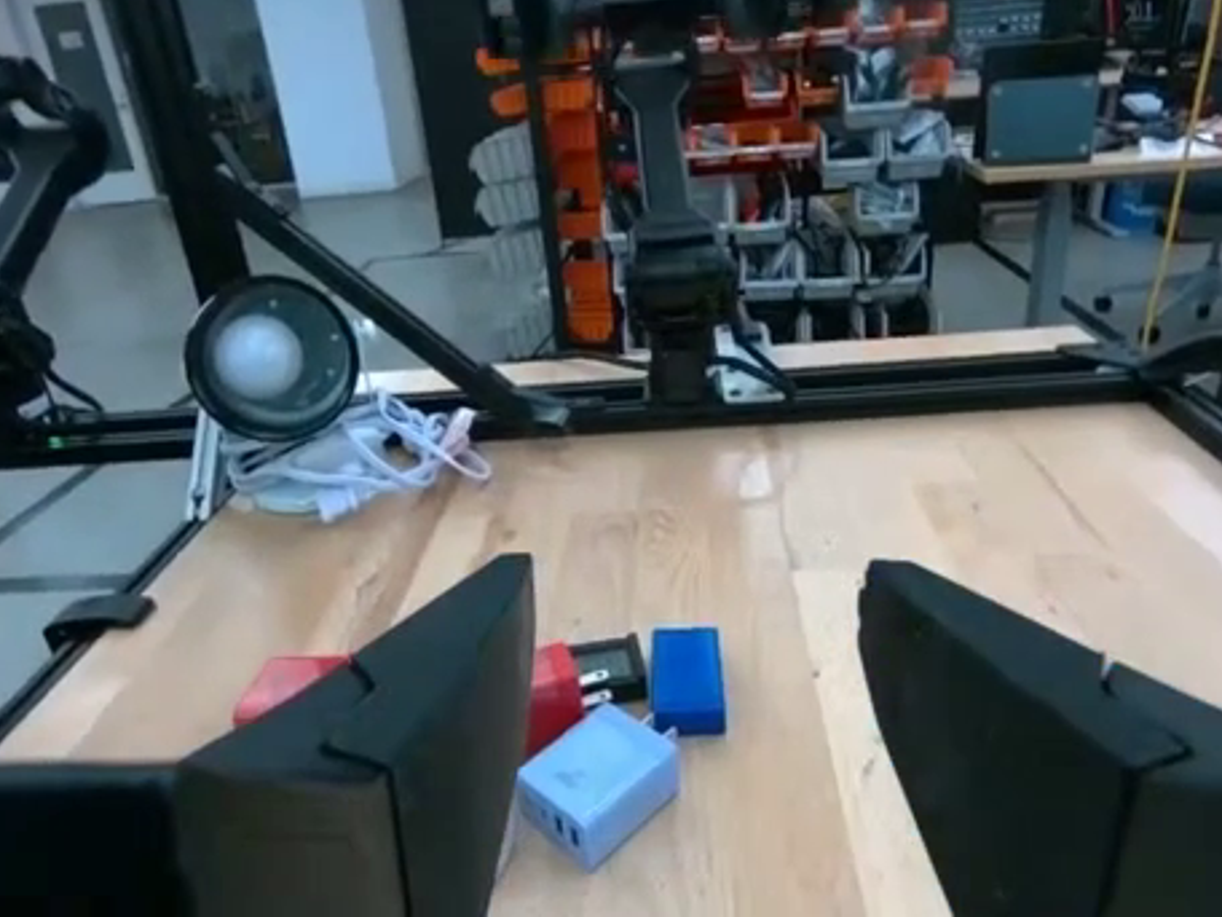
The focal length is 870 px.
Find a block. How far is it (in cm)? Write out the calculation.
Position in the image: (596, 784)
Edge pixels: (542, 833), (654, 732)
Size in the image = √((654 − 542)² + (833 − 732)²) = 151 px
True size ≈ 6.1 cm
Depth = focal length × true size / size in the image = 870 × 6.1 / 151 = 35.1 cm
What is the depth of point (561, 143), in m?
2.679
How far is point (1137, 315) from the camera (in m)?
2.995
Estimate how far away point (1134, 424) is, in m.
0.639
